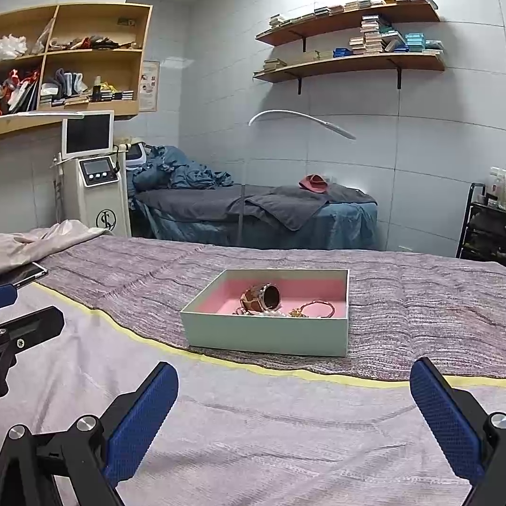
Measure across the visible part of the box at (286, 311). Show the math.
Real size ≈ 22.6 cm
Edges: (181, 310), (348, 313)
Size in pixels = √((348 - 181)² + (313 - 310)²) = 167 px
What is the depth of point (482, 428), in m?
0.062
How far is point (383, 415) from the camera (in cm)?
22.3
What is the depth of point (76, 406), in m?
0.217
